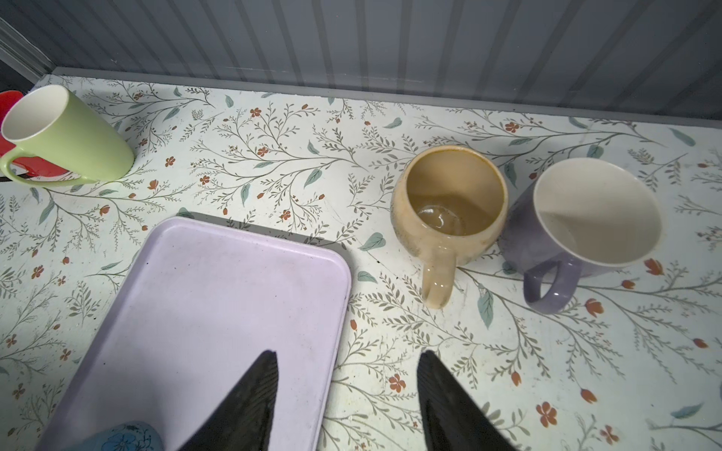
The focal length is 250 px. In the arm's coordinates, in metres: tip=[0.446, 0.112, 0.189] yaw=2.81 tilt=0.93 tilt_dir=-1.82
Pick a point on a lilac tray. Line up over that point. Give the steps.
Lilac tray: at (224, 293)
Spot straight below the gripper: (365, 356)
Error right in the picture ≈ -0.160 m
Error up in the picture ≈ 0.062 m
Picture right, in the arm's axes = (cos(yaw), sin(yaw)) = (cos(2.81), sin(2.81)) = (-0.946, 0.326)
Picture up, in the arm's axes = (-sin(yaw), cos(yaw)) = (-0.326, -0.946)
Move = error right × picture right + error up × picture up = -0.160 × (-0.946, 0.326) + 0.062 × (-0.326, -0.946) = (0.131, -0.111) m
New position = tip + move = (0.446, 0.112) + (0.131, -0.111) = (0.577, 0.001) m
Distance to move = √(0.131² + (-0.111)²) = 0.172 m
Lined up before moving (within 0.02 m)? 0.172 ≥ 0.02, so no
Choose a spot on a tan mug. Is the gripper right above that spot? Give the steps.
Tan mug: at (449, 202)
Spot straight below the gripper: (365, 356)
Error right in the picture ≈ 0.101 m
Error up in the picture ≈ 0.144 m
Picture right, in the arm's axes = (cos(yaw), sin(yaw)) = (cos(2.81), sin(2.81)) = (-0.946, 0.326)
Picture up, in the arm's axes = (-sin(yaw), cos(yaw)) = (-0.326, -0.946)
Move = error right × picture right + error up × picture up = 0.101 × (-0.946, 0.326) + 0.144 × (-0.326, -0.946) = (-0.142, -0.103) m
New position = tip + move = (0.446, 0.112) + (-0.142, -0.103) = (0.304, 0.009) m
Distance to move = √((-0.142)² + (-0.103)²) = 0.175 m
Lined up (within 0.02 m)? 0.175 ≥ 0.02, so no
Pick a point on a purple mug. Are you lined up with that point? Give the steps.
Purple mug: at (583, 227)
Spot straight below the gripper: (365, 356)
Error right in the picture ≈ 0.223 m
Error up in the picture ≈ 0.106 m
Picture right, in the arm's axes = (cos(yaw), sin(yaw)) = (cos(2.81), sin(2.81)) = (-0.946, 0.326)
Picture up, in the arm's axes = (-sin(yaw), cos(yaw)) = (-0.326, -0.946)
Move = error right × picture right + error up × picture up = 0.223 × (-0.946, 0.326) + 0.106 × (-0.326, -0.946) = (-0.246, -0.028) m
New position = tip + move = (0.446, 0.112) + (-0.246, -0.028) = (0.200, 0.084) m
Distance to move = √((-0.246)² + (-0.028)²) = 0.248 m
Lined up (within 0.02 m)? 0.248 ≥ 0.02, so no
